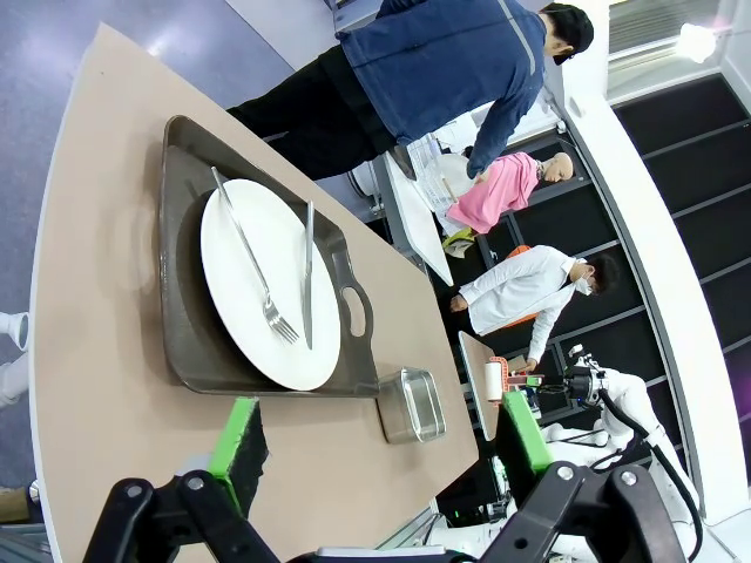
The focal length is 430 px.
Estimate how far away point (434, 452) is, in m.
0.830
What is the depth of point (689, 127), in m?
3.469
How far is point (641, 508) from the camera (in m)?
0.075
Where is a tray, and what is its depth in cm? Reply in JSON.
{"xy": [204, 357], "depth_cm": 35.0}
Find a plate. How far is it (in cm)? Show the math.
Pixel: (275, 231)
Endpoints: (225, 184), (315, 387)
Span in the image = √((315 - 225)² + (387 - 184)²) = 222 px
Actual span ≈ 24.8 cm
Depth = focal length · actual span / span in the image = 430 · 24.8 / 222 = 48.0 cm
